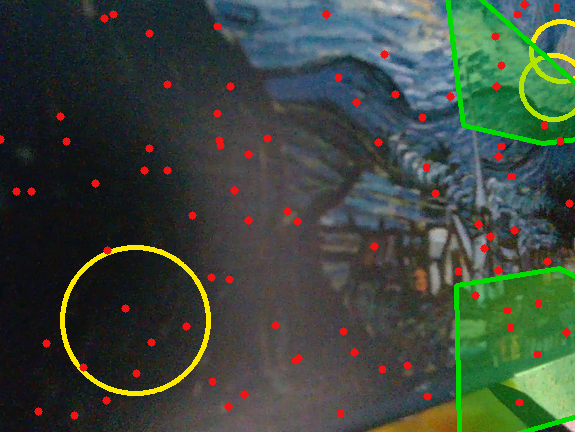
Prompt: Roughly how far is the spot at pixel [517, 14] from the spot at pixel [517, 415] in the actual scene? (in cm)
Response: approx. 6.9 cm

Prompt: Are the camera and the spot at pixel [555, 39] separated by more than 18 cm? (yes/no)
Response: no

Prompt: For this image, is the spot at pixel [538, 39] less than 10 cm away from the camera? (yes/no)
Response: yes

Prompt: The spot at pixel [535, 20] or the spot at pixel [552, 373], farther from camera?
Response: the spot at pixel [552, 373]

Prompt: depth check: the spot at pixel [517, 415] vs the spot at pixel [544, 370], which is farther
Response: the spot at pixel [544, 370]

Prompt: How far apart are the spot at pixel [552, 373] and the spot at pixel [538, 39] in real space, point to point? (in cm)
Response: approx. 23.4 cm

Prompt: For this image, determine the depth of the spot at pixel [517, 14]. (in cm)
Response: approx. 6.4 cm

